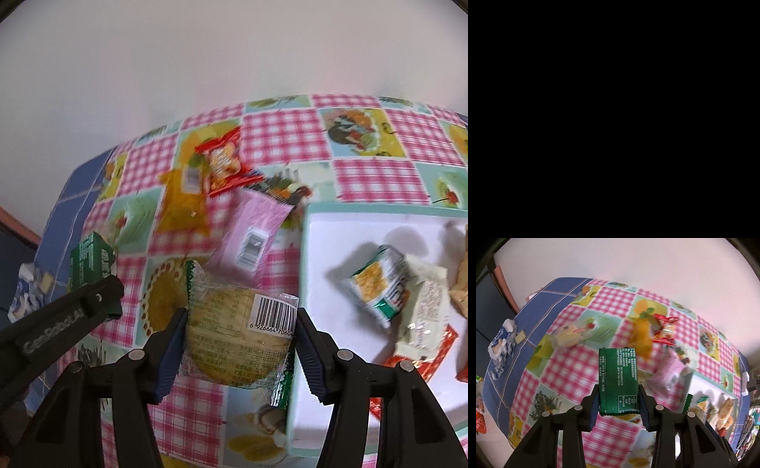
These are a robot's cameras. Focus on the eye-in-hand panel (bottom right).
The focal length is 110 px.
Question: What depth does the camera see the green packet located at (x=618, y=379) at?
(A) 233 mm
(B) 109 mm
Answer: B

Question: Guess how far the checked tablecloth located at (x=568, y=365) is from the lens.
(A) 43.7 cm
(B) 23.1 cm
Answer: B

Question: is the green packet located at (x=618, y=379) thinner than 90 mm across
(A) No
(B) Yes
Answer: B

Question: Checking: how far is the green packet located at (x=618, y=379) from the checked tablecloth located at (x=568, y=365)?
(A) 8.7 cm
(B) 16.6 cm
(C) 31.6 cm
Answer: B

